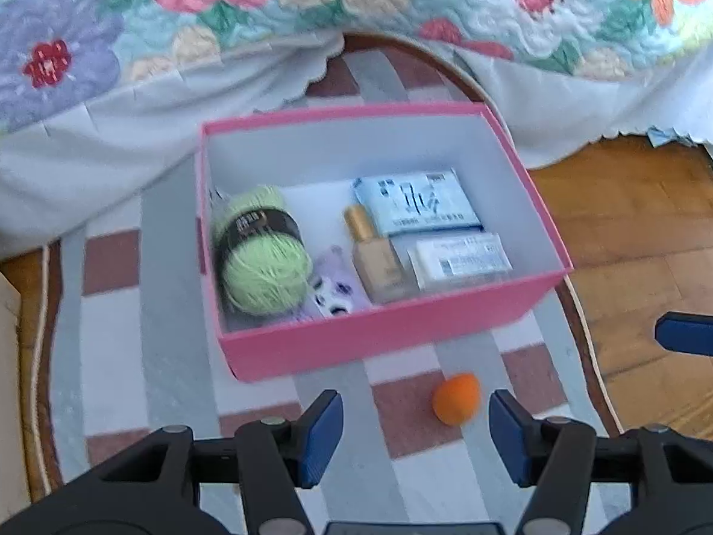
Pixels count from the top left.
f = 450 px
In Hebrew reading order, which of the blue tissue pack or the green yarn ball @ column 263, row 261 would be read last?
the green yarn ball

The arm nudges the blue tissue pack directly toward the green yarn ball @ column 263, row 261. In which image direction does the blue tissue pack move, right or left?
left

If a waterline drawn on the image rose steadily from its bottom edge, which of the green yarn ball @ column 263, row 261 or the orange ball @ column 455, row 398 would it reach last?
the green yarn ball

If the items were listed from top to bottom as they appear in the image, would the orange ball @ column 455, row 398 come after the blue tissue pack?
yes

